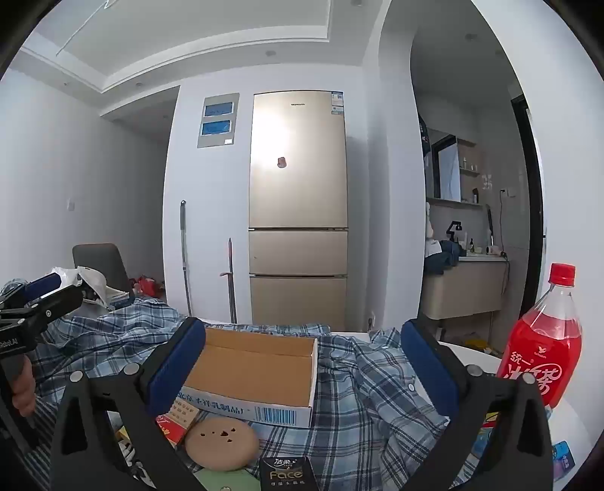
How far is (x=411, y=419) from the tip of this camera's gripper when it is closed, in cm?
19.6

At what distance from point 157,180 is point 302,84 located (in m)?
2.705

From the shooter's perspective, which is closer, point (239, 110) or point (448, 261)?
point (448, 261)

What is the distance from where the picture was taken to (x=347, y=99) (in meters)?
1.587

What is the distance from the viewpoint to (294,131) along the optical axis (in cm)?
113.8

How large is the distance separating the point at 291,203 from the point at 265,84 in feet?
4.157

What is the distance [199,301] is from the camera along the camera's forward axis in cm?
177.3

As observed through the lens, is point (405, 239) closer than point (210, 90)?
Yes

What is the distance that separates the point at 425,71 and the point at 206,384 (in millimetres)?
2288

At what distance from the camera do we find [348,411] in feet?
0.814

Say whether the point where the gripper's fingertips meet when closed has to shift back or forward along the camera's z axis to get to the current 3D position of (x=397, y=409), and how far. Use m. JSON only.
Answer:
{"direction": "forward", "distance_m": 0.078}

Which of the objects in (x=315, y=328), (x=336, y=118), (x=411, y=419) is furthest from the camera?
(x=336, y=118)

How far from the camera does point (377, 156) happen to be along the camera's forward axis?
141.8 cm

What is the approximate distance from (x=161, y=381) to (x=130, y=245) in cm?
343.1

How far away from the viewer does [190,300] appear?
1.777 metres

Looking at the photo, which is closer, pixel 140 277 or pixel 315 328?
pixel 315 328

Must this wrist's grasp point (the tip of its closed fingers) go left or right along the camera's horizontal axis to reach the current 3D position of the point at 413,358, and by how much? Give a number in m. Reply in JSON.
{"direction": "right", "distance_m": 0.048}

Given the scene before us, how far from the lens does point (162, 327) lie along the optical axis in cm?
46.3

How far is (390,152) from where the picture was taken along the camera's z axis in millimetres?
1209

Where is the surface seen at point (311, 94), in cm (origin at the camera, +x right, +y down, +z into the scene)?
(5.8, -90.6, 111.0)

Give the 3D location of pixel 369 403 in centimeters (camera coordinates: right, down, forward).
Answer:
(8.7, 19.3, 24.1)

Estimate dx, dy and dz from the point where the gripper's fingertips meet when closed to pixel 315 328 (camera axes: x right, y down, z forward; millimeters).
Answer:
(33, 144, 398)

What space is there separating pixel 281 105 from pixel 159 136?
2.744 metres

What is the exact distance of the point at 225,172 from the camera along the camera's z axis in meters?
1.665

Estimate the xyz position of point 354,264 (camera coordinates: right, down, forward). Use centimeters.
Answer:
(40.2, 9.5, 171.4)

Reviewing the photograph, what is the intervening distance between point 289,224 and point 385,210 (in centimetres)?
59.0

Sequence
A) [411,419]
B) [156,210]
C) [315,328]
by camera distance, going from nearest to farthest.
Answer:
1. [411,419]
2. [315,328]
3. [156,210]
